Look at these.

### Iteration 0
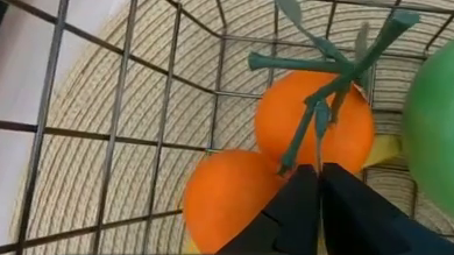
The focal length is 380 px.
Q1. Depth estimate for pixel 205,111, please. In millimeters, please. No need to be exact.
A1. 196 millimetres.

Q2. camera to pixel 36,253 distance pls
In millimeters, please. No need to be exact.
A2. 201 millimetres.

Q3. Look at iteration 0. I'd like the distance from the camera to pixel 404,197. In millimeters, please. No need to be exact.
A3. 173 millimetres.

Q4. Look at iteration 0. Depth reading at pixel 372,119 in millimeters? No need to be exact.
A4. 135 millimetres.


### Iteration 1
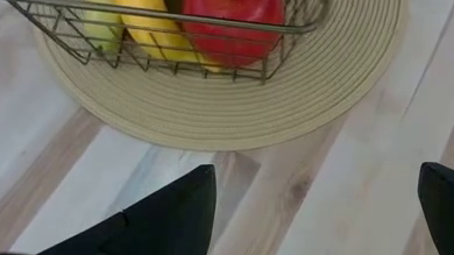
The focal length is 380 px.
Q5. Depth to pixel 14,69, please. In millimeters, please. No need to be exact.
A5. 358 millimetres.

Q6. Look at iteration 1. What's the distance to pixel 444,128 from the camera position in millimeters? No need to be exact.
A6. 310 millimetres.

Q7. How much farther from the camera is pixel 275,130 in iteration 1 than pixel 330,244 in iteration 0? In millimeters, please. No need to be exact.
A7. 228 millimetres.

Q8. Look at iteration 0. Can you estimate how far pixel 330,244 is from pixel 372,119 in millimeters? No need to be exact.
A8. 61 millimetres.

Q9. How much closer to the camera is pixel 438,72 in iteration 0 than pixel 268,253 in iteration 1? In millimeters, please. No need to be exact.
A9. 173 millimetres.

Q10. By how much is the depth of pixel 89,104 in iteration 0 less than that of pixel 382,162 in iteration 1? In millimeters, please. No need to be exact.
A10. 100 millimetres.

